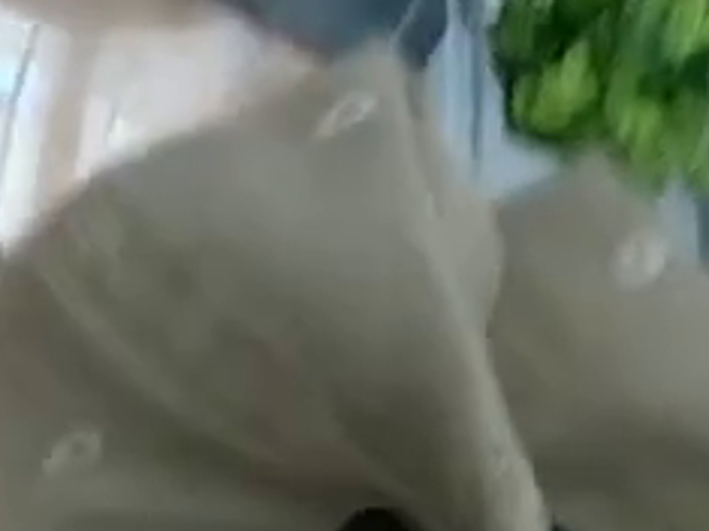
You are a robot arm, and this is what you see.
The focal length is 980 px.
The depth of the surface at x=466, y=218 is 5.0 in.
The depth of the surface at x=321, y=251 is 4.6 in.
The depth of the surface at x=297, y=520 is 4.7 in.
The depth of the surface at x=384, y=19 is 14.7 in.
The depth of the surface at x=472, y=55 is 13.4 in.
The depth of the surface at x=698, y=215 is 77.8 in.
